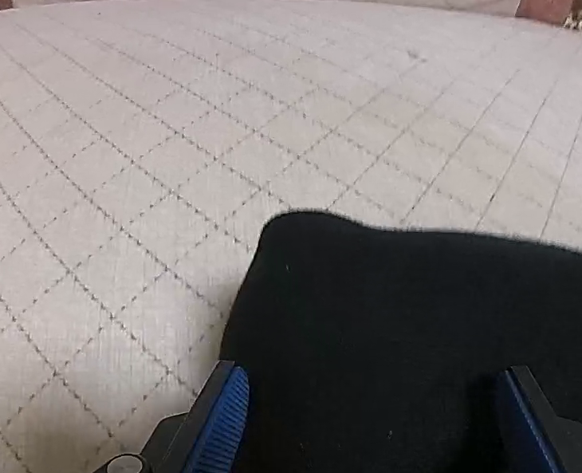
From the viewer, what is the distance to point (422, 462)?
0.337 ft

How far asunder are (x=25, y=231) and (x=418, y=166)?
0.709ft

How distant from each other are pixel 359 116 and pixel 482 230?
11.3 cm

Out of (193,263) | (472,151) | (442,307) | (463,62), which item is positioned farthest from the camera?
(463,62)

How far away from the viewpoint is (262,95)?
314mm

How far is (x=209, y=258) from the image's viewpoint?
0.714 feet

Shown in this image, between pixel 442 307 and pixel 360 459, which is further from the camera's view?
pixel 442 307

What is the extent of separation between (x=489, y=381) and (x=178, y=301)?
0.130 metres

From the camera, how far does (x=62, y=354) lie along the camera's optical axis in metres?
0.177

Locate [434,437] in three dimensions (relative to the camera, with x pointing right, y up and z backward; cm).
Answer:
(3.3, -4.7, -10.5)

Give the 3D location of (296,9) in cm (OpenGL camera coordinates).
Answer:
(0.0, 22.4, -45.2)

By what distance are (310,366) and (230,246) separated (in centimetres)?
11.5

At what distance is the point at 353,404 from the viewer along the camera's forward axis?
110 mm

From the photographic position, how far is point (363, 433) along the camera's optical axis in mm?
107

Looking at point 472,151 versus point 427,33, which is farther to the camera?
point 427,33

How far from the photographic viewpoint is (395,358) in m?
0.116

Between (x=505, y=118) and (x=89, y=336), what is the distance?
11.82 inches

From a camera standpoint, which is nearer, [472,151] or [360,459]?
[360,459]

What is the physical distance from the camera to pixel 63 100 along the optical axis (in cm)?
30.0

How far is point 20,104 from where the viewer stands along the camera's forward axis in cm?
29.6

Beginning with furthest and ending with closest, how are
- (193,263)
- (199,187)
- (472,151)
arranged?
1. (472,151)
2. (199,187)
3. (193,263)

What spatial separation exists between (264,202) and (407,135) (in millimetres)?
109

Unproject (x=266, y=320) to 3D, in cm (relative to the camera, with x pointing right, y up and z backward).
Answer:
(-0.7, -2.2, -12.7)
